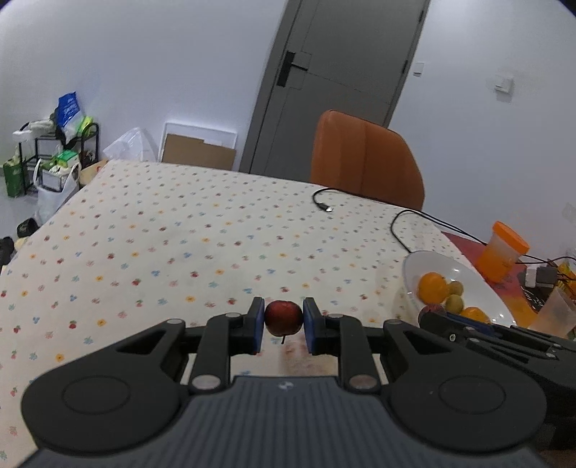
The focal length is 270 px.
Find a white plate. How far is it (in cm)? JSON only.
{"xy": [421, 262], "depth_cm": 32.0}
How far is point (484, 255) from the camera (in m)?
0.46
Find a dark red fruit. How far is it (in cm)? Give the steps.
Position in the image: (283, 315)
Opposite edges: (283, 301), (283, 336)
Size in the image = 336 - 301 = 35 px
True size ≈ 1.8 cm
Distance from the camera = focal length * true size / size in the image = 270 * 1.8 / 35 = 13.9 cm
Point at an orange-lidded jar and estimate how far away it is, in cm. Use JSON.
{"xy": [507, 246], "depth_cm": 39.7}
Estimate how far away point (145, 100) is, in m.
1.29
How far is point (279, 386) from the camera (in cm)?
5.9
